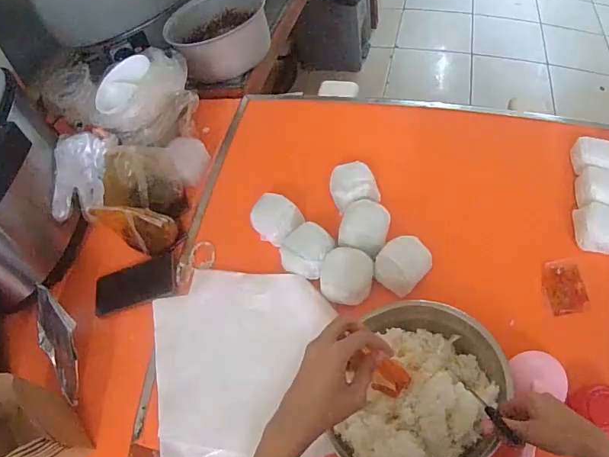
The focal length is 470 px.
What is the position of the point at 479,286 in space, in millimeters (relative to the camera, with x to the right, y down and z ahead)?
(258, 87, 659)

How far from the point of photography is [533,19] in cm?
217.1

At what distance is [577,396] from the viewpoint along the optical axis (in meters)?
0.513

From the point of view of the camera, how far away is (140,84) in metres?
0.735

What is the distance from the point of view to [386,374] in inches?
18.57

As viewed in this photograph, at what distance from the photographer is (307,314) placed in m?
0.641

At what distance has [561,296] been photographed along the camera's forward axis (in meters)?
0.606

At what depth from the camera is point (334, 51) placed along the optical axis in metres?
1.993

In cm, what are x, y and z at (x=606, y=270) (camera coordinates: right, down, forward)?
(46.1, 6.2, 61.2)

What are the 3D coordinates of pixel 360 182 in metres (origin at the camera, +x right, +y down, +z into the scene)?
(0.085, -0.071, 0.721)

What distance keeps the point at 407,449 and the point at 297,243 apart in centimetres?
33.4

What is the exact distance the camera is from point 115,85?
30.19 inches

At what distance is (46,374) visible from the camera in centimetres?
69.2
